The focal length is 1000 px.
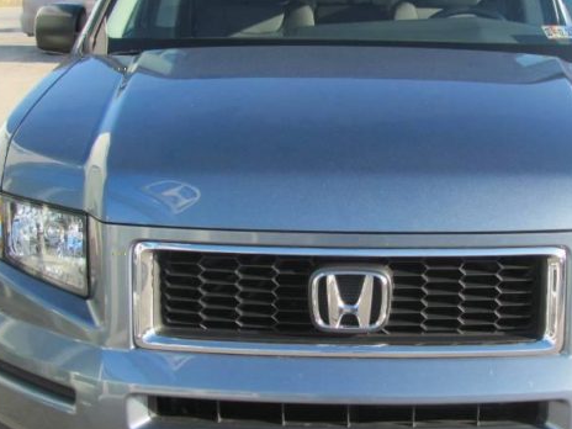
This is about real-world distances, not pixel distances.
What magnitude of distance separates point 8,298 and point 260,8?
166 centimetres

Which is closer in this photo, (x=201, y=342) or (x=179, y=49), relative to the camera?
(x=201, y=342)

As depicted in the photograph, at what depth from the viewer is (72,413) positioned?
7.85 ft

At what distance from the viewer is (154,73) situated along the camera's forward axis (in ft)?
10.0

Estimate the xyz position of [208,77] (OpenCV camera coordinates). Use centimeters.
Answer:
(-23, -41, 297)

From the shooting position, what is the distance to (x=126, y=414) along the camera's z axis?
7.61ft

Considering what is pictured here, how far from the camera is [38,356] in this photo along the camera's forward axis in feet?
7.98

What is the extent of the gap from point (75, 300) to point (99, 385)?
8.8 inches

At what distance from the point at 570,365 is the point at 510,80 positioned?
0.99 meters

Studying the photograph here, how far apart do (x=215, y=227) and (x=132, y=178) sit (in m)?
0.25

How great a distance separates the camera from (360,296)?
2276 mm

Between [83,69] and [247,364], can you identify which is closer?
[247,364]

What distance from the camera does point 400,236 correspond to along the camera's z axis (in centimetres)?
224

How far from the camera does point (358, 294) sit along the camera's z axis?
2.28 m

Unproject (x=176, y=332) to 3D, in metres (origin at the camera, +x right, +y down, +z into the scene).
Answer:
(-0.25, 0.27, 2.36)

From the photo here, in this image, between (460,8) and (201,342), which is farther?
(460,8)

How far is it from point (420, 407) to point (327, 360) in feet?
0.79

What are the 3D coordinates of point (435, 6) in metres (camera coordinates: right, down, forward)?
(0.57, -0.79, 3.78)

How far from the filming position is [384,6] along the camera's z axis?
3.73m

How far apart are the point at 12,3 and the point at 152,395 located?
3513 cm

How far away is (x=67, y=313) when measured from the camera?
2.42 m
